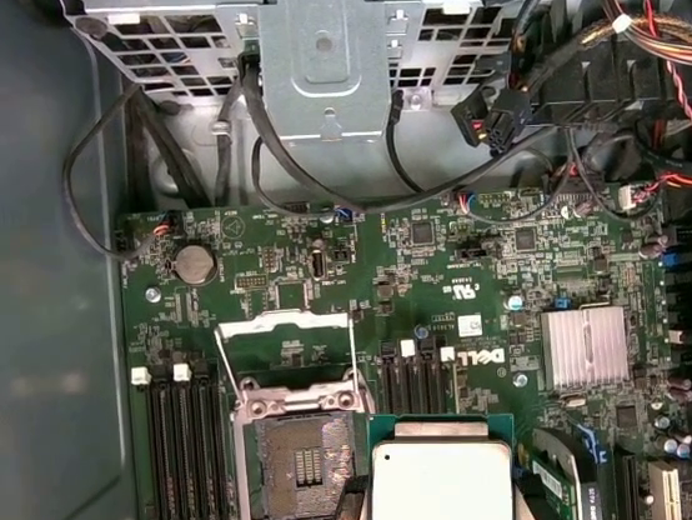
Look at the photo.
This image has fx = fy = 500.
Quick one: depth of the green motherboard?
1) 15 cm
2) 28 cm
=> 2)
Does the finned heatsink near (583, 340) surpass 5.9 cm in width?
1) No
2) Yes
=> 1)
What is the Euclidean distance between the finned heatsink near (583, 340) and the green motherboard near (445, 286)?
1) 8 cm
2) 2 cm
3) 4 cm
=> 1)
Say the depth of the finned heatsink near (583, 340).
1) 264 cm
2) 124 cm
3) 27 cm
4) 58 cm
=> 3)
